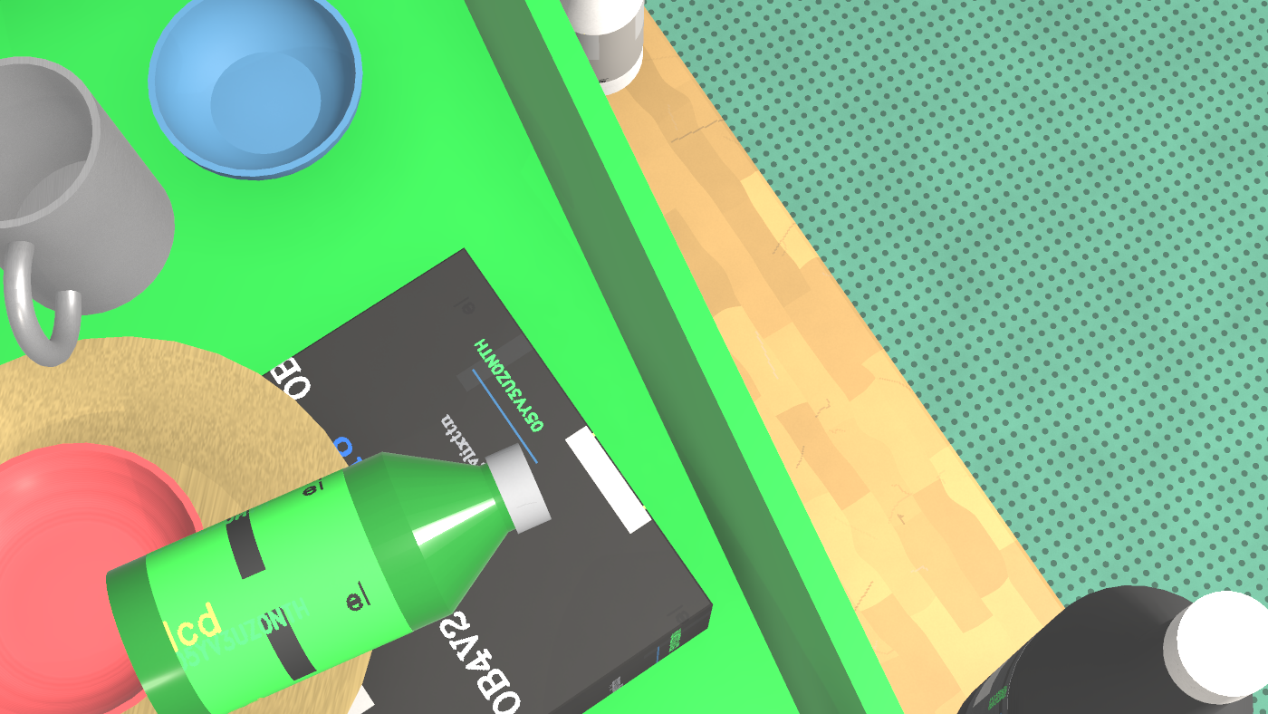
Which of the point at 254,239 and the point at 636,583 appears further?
the point at 254,239

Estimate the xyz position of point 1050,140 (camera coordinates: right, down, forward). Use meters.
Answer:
(0.330, -0.171, 1.751)

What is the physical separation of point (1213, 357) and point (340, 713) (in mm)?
1034

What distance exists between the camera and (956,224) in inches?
68.15

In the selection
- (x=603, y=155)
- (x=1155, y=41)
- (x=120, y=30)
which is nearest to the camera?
(x=603, y=155)

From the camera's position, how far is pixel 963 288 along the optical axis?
171.6 centimetres

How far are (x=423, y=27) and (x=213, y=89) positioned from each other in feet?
0.32

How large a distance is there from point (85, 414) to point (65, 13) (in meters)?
0.23

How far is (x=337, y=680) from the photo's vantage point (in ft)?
2.78

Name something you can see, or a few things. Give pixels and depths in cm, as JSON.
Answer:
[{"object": "bottle", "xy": [315, 576], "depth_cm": 75.6}, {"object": "bowl", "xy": [64, 567], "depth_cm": 85.0}]

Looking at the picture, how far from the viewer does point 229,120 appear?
98.6cm

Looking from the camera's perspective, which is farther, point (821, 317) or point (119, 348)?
point (821, 317)

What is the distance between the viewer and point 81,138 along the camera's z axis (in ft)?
2.89

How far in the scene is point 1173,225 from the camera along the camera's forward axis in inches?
68.17

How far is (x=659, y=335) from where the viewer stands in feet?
2.79

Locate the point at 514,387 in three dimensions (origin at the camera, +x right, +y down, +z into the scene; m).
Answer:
(-0.048, 0.012, 0.895)

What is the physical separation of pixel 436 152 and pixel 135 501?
0.23 meters

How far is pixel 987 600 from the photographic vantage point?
934 millimetres
